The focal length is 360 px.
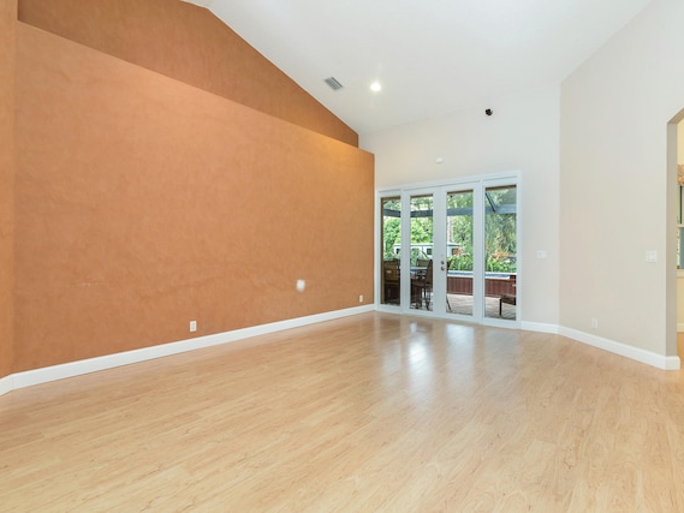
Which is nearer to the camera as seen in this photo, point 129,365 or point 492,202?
point 129,365

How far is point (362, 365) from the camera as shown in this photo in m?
3.86

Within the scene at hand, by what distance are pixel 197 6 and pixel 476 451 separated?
240 inches

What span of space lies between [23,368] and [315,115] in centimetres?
554

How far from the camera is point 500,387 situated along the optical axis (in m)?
3.22

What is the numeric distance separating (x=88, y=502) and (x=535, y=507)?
2.13 m

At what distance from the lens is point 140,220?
3997 mm

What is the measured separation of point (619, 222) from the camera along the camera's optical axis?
4.33m

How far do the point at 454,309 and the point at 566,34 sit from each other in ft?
14.1

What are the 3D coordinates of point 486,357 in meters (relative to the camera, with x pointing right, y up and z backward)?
(1.66, -1.16, -4.15)

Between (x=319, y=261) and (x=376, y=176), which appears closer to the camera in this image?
(x=319, y=261)

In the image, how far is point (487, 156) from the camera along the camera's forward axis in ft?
19.7

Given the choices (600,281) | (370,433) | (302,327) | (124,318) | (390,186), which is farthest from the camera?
(390,186)

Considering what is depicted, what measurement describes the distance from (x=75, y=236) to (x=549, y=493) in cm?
428

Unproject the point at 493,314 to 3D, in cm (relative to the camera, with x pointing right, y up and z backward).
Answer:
(251, -96, -599)

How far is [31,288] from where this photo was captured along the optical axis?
3263mm

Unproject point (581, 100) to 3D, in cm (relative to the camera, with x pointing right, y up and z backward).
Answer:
(323, 211, -489)

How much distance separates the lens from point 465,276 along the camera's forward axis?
6.29 metres

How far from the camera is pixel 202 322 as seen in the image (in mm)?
4605

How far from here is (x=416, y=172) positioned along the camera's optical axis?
6.85 m

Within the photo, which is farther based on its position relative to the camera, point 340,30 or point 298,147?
point 298,147

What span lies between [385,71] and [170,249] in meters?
4.12

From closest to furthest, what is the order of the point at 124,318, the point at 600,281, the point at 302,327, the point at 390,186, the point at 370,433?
the point at 370,433 < the point at 124,318 < the point at 600,281 < the point at 302,327 < the point at 390,186
